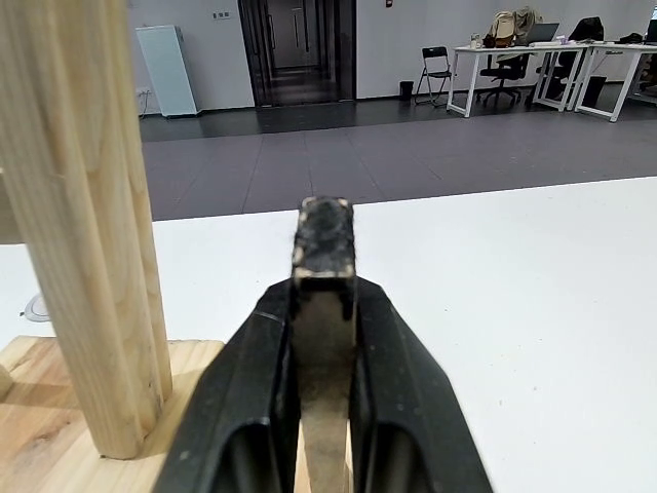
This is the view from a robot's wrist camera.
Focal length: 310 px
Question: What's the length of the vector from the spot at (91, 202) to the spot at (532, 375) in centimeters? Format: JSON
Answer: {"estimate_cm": 21.0}

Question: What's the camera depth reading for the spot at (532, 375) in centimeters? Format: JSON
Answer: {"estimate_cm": 17.2}

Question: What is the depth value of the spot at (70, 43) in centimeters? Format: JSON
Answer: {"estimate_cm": 6.1}

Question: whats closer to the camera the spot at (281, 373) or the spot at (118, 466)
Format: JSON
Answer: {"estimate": "spot at (281, 373)"}

